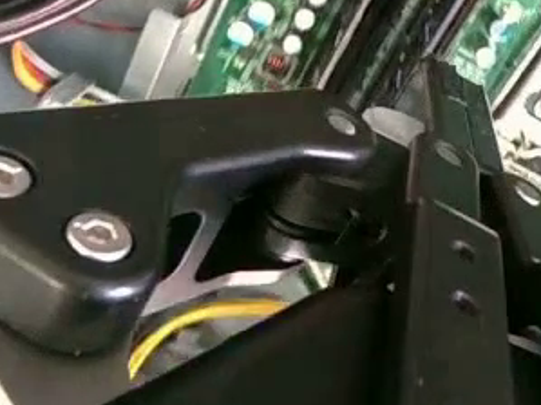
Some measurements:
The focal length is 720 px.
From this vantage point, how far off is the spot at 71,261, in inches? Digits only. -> 2.9
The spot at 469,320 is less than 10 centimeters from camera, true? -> Yes
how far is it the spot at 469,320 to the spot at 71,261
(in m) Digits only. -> 0.043
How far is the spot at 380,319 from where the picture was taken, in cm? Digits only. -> 8.7
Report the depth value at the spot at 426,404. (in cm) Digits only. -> 6.8
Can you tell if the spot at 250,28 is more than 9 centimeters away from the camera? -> Yes
